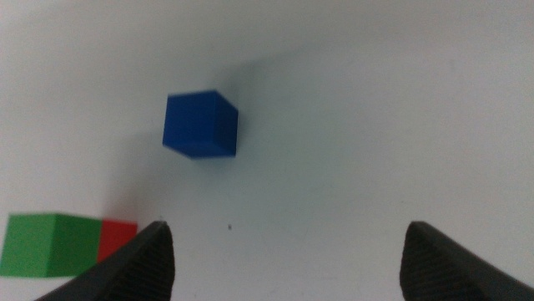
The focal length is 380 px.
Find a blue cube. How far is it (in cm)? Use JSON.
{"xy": [201, 115], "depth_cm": 33.6}
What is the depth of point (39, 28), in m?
0.549
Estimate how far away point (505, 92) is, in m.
0.303
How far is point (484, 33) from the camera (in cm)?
32.4
